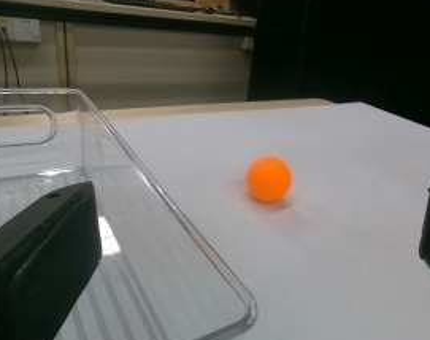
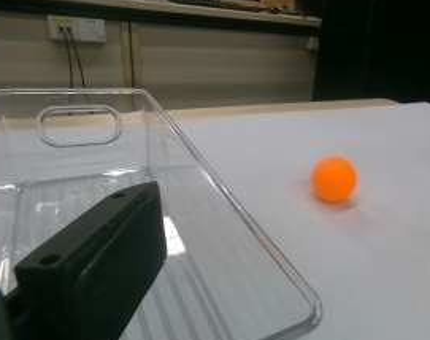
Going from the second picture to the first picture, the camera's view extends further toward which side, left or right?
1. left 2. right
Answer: 2
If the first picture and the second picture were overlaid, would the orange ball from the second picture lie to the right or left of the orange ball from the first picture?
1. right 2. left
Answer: 1
